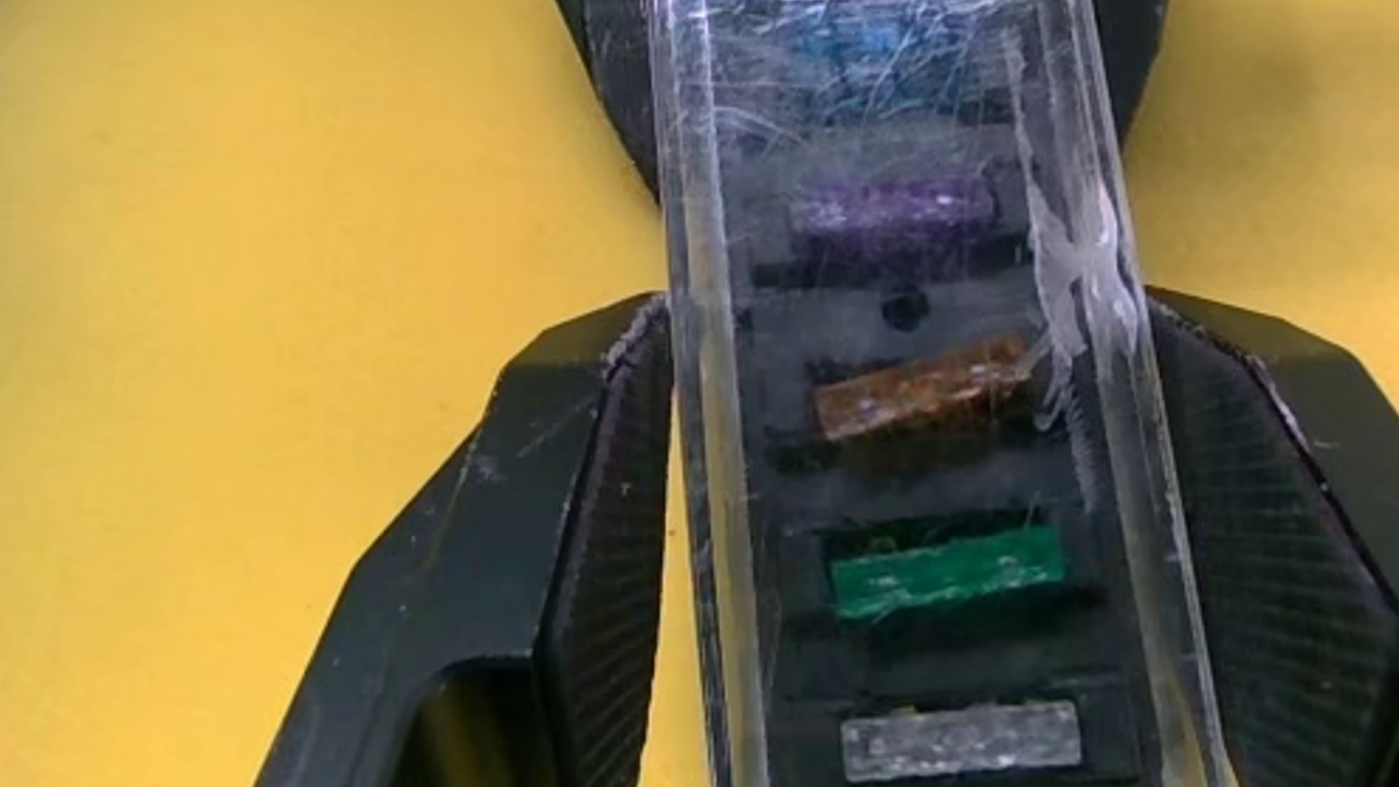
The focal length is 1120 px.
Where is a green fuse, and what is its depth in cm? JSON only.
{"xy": [991, 565], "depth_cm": 8.8}
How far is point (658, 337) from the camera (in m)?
0.09
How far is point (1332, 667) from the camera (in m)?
0.06
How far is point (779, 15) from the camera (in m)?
0.11
